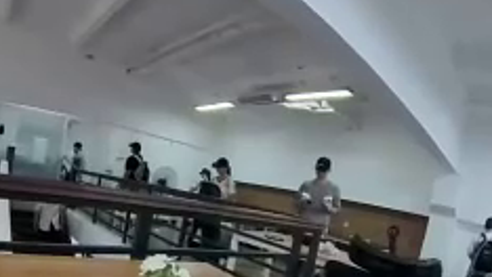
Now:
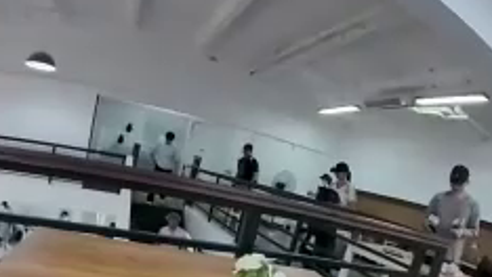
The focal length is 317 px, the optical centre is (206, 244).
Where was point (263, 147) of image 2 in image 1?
[145, 145]
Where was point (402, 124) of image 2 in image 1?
[273, 119]
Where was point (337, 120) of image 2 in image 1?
[212, 116]
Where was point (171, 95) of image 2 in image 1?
[45, 94]
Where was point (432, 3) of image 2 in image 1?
[303, 11]
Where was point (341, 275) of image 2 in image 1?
[230, 263]
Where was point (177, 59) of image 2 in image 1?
[52, 57]
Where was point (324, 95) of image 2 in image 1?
[199, 92]
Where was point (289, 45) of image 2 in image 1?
[165, 43]
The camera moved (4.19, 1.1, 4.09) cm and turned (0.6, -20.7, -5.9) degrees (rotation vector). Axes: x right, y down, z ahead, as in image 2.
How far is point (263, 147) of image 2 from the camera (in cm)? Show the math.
Match in image 1: (145, 145)
Lens distortion: small
Corrected for the turn = (145, 145) rotated by (-0.6, 20.7, 5.9) degrees = (271, 149)
Shift in x = 271 - 263 = 8 px, too small to triangulate
Depth by eye ≈ 561.6 cm
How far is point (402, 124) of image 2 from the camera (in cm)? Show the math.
Match in image 1: (273, 119)
Lens distortion: too large to triangulate
Depth by eye ≈ 480.1 cm
